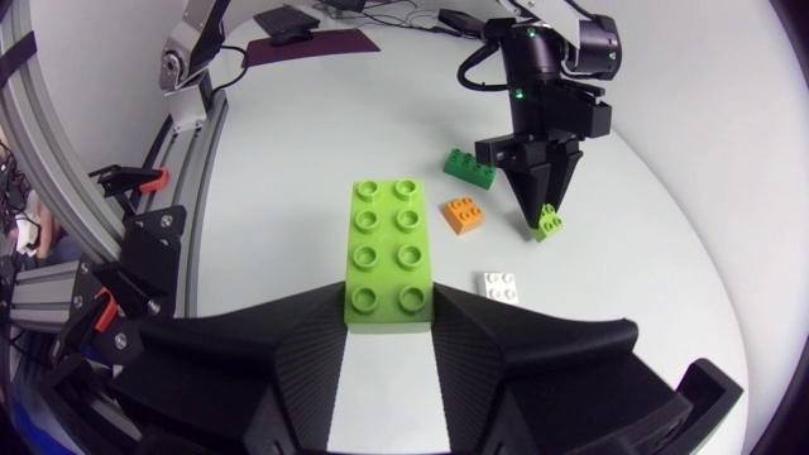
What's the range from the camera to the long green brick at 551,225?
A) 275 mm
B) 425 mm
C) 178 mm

A)

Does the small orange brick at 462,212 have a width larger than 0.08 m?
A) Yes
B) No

B)

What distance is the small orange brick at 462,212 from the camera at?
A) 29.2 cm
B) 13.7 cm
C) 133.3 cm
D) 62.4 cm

A)

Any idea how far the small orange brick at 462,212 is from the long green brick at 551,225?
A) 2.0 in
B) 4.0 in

B)

